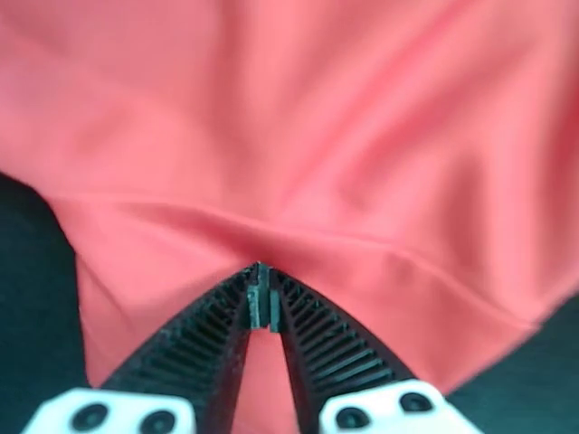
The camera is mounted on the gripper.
The distance from the camera to the point at <91, 75> is 0.128m.
The z-distance from the camera to the point at <258, 272> is 0.128m.
Of the two, the point at <158, 394> and the point at <206, 231>, the one nearest the camera is the point at <158, 394>.
The estimated depth of the point at <42, 343> from the camera is 0.143m.
The point at <526, 158> sits 0.135m from the camera.
